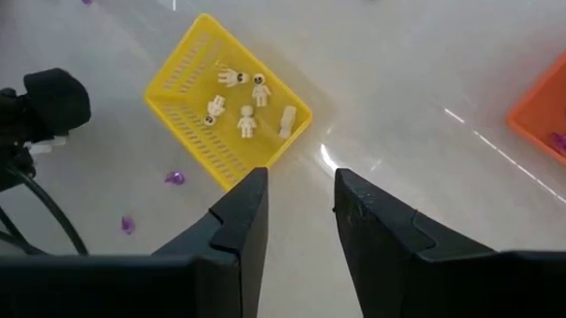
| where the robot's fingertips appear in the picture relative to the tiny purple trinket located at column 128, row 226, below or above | above |
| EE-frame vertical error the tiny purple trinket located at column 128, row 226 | 8 inches down |
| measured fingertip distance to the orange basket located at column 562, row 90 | 11 inches |
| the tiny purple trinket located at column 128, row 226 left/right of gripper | left |
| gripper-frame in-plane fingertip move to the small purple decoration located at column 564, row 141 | 9 inches right / 2 inches down |
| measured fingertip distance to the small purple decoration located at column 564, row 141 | 11 inches |
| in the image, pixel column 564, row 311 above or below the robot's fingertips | below |
